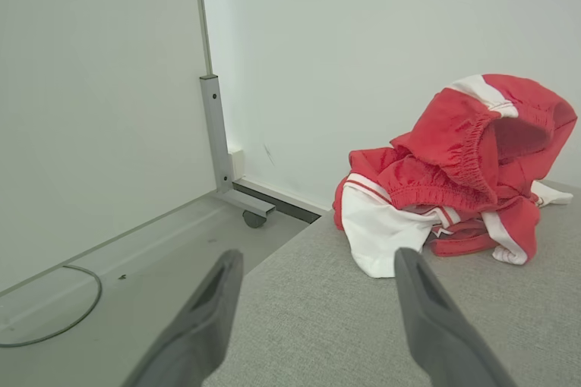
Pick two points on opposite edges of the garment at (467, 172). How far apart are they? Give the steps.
True size ~ 18.7 cm
Edge pixels: (339, 184), (551, 165)
Size in pixels = sqrt((551 - 339)**2 + (184 - 165)**2) = 213 px
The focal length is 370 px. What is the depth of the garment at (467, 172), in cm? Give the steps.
Depth = focal length * true size / size in pixels = 370 * 18.7 / 213 = 32.5 cm
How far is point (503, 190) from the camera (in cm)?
31.5
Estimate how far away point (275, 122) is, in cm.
93.3
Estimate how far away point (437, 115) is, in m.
0.33
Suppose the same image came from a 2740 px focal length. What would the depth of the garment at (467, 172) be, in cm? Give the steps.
Depth = focal length * true size / size in pixels = 2740 * 18.7 / 213 = 240.6 cm
